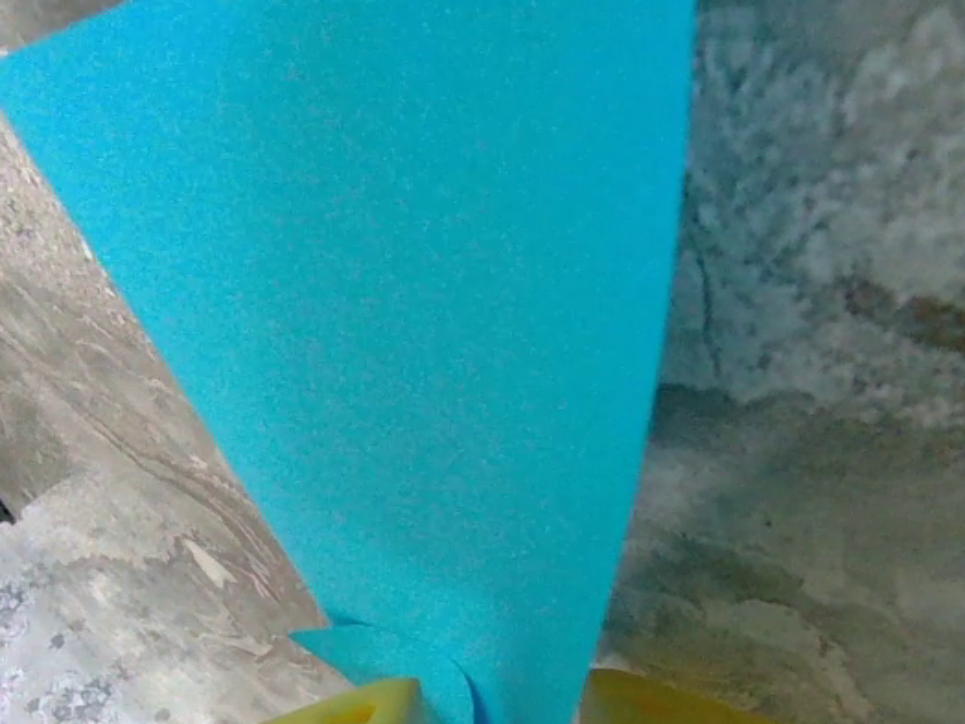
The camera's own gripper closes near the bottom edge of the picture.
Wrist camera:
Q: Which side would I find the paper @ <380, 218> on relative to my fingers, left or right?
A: Left.
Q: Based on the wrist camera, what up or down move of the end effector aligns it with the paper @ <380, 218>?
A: 0.061 m up.
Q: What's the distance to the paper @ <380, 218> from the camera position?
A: 0.068 m.
